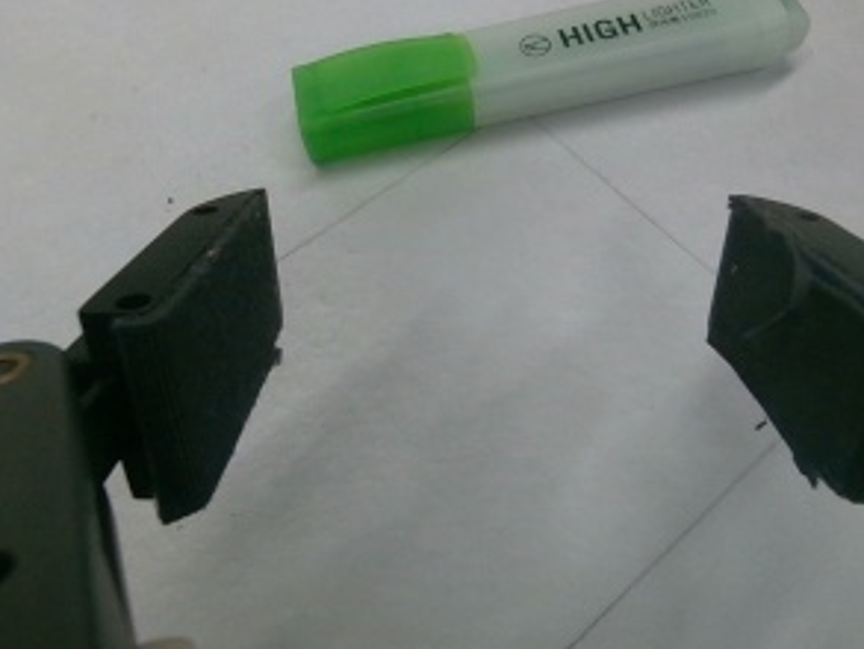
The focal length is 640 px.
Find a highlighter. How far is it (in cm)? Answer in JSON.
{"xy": [399, 92], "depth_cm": 14.1}
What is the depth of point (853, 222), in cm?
13.6
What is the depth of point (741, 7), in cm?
14.6
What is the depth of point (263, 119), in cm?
15.8
